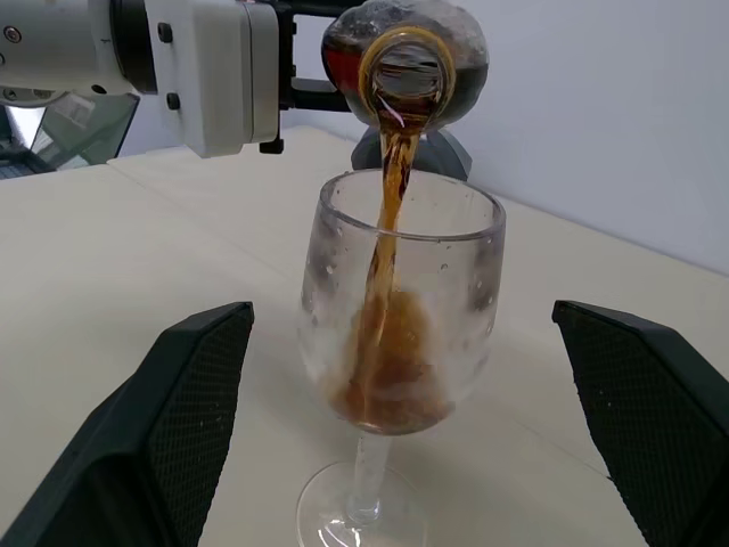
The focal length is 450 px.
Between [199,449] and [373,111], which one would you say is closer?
[199,449]

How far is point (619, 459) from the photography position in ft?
0.257

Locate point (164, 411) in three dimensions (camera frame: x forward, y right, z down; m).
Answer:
(0.061, -0.027, 0.019)

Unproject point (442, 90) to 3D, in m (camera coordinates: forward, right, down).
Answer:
(0.131, 0.024, -0.055)

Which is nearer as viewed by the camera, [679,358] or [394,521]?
[679,358]

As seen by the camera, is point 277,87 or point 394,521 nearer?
point 277,87

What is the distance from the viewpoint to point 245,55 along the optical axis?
148mm

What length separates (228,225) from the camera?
0.488 metres

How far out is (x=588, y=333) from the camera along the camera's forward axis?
8.9 centimetres

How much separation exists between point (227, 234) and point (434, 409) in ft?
1.205

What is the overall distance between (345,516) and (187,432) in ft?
0.657

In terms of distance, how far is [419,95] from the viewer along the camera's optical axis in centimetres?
13.3

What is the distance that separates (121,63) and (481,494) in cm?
27.8

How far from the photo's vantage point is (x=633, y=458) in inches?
2.92

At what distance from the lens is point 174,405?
0.207ft

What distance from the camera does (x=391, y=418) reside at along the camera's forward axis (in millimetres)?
153
